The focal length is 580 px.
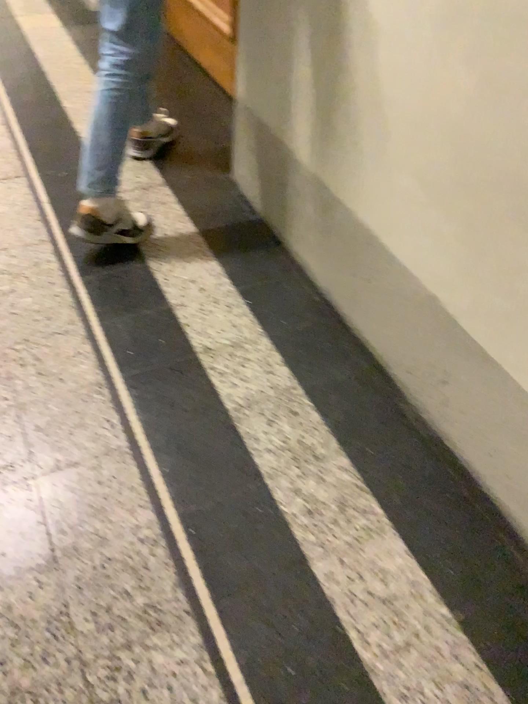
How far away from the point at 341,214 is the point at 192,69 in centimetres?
151

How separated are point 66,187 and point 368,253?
3.70 ft

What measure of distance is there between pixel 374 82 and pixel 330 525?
0.97 m

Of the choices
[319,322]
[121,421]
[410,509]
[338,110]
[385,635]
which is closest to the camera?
[385,635]

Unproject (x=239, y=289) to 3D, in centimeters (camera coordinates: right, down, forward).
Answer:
(-7, -16, 171)

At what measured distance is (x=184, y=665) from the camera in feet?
3.29

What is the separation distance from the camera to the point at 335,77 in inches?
56.9

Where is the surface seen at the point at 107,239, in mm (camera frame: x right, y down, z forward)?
(-463, -313, 1736)

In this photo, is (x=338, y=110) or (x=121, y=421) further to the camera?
(x=338, y=110)

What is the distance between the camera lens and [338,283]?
1692 mm

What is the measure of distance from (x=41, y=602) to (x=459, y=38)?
1.26m

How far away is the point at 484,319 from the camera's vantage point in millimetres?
1144

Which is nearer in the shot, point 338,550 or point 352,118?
point 338,550

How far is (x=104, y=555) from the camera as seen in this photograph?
1.13 metres

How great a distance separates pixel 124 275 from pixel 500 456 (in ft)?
3.68

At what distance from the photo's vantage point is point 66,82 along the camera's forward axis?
8.44ft

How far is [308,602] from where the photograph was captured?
1099 mm

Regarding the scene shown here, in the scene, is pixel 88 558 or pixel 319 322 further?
pixel 319 322

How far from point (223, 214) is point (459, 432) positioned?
3.52ft

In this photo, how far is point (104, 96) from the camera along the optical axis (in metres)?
1.52

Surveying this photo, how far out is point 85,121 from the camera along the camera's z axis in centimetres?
236

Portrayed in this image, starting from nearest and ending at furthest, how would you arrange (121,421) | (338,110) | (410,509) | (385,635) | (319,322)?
(385,635) < (410,509) < (121,421) < (338,110) < (319,322)

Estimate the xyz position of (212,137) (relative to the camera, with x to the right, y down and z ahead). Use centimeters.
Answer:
(-21, -83, 235)
